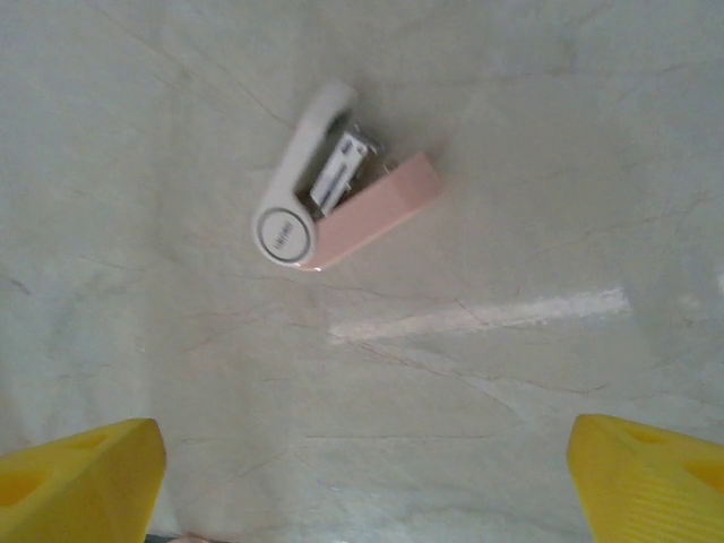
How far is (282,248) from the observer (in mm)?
164

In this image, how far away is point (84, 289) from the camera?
26.0 centimetres

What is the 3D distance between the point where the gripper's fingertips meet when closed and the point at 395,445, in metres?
0.139

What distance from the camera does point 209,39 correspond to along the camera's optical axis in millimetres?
170

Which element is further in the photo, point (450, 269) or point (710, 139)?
point (450, 269)

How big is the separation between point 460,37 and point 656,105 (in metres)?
0.062

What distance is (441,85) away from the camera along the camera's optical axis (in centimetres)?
14.8

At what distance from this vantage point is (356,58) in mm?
154

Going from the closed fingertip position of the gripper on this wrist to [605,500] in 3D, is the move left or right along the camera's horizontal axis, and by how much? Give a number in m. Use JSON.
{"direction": "right", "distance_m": 0.044}

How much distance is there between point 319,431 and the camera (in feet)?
0.776

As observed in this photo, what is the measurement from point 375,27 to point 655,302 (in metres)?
0.134

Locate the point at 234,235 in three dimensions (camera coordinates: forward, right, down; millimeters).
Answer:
(204, -56, -17)

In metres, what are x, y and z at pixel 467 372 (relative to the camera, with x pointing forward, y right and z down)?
(0.189, 0.047, 0.042)

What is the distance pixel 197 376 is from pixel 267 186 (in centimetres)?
12.9

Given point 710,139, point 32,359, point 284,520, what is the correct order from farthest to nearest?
point 32,359, point 284,520, point 710,139

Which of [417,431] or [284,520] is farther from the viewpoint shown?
[284,520]

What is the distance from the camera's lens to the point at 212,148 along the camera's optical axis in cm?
19.0

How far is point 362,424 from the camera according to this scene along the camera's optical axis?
22.3 centimetres

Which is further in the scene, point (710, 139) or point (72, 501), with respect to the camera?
point (710, 139)

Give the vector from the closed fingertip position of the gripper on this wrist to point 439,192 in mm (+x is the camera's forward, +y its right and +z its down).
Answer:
(55, 26, -62)

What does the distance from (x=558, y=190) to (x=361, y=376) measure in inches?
4.66

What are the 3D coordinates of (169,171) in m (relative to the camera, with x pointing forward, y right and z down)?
(0.203, -0.086, -0.047)

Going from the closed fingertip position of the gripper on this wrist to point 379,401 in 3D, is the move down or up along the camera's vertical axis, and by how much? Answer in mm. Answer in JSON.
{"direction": "down", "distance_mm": 26}

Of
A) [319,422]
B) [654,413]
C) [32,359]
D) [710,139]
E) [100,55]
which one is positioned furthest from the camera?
[32,359]

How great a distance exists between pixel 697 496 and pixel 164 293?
0.760ft

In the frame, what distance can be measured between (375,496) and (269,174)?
17.8 cm

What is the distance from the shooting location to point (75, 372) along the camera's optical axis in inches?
11.82
